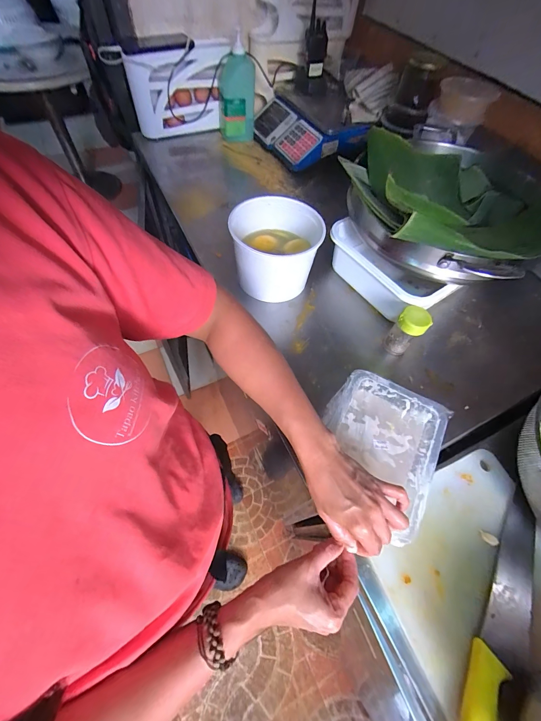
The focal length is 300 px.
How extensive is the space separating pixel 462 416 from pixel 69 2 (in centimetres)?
249.8

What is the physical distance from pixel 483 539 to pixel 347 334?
0.35m

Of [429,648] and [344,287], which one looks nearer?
[429,648]

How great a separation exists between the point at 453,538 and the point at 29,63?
2.11 m

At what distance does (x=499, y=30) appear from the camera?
1.924 ft

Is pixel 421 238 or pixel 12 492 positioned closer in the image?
pixel 12 492

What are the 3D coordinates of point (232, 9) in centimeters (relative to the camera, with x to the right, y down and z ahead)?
(-8.8, -82.6, 70.6)

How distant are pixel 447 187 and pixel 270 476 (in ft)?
3.42

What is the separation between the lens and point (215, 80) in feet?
2.49

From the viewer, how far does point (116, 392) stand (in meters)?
0.19

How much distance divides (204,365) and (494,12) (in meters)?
1.22

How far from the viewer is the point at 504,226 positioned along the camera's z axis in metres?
0.48

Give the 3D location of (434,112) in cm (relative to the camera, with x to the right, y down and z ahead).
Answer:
(35.4, -53.5, 64.8)

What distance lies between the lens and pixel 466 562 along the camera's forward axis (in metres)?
0.40

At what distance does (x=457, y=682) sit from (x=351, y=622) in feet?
2.30

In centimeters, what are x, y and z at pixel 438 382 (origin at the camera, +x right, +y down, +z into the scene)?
(28.2, 3.7, 50.5)

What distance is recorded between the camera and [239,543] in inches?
43.27

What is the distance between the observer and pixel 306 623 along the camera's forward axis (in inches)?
11.30

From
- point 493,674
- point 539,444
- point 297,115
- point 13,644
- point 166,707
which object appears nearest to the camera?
point 13,644

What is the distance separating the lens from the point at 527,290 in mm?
611

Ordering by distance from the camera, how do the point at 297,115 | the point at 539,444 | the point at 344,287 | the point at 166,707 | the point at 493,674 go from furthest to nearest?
the point at 297,115 → the point at 344,287 → the point at 539,444 → the point at 493,674 → the point at 166,707

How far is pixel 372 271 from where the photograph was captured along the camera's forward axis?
514 millimetres

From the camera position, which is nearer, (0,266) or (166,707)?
(0,266)
